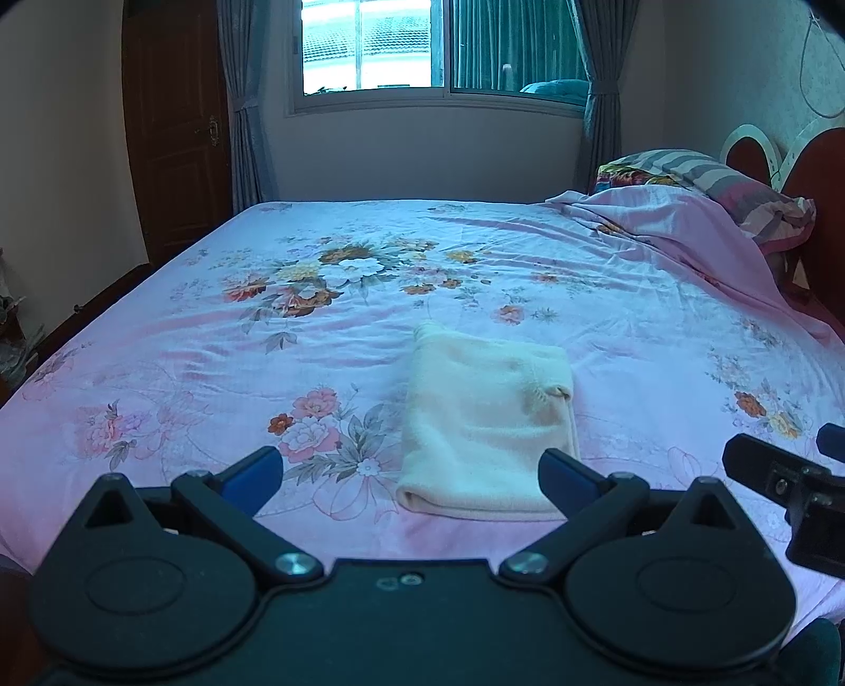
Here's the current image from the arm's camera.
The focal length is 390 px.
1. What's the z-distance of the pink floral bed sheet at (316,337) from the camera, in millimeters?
594 millimeters
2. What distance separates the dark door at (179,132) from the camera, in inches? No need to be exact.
73 inches
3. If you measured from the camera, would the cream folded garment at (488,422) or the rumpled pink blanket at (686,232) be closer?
The cream folded garment
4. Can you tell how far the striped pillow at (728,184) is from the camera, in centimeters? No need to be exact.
76 centimeters
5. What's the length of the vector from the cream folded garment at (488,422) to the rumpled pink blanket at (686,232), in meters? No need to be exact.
0.82 meters
